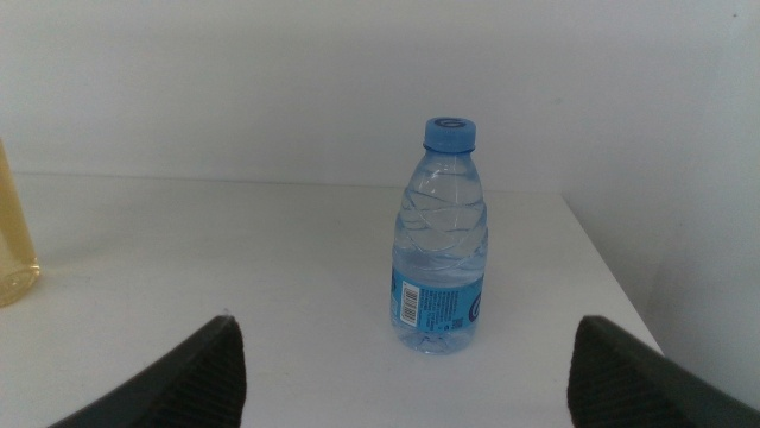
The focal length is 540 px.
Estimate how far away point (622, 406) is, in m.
0.10
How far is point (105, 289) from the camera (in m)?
0.44
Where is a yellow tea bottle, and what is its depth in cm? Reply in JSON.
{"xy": [19, 268], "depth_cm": 43.0}
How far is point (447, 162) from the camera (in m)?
0.34
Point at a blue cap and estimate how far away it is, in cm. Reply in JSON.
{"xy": [449, 131], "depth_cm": 32.6}
